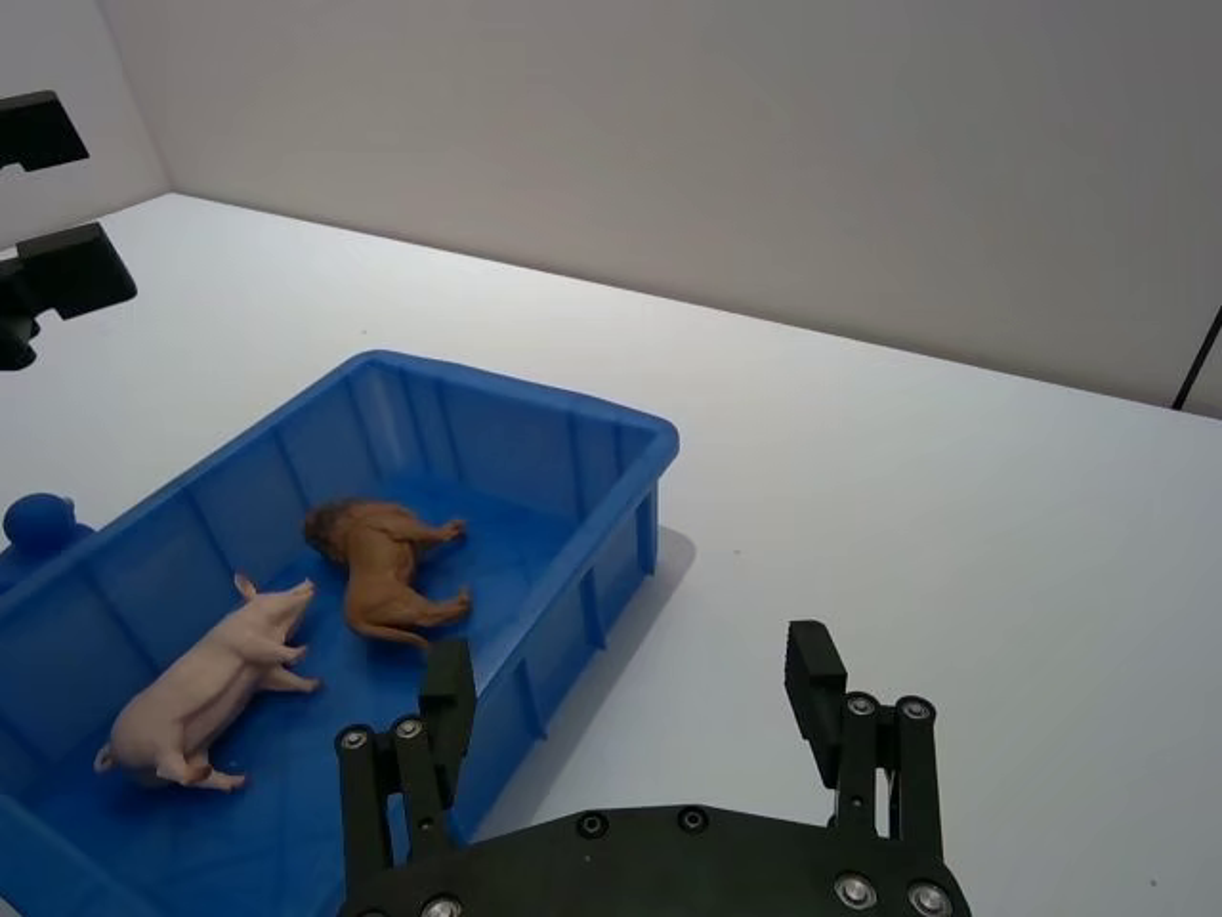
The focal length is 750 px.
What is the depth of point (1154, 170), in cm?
37.3
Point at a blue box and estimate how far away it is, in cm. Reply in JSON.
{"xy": [548, 472], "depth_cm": 36.4}
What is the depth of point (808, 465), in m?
0.406
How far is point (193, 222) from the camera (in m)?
0.745
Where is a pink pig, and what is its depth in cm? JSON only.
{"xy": [163, 734], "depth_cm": 25.9}
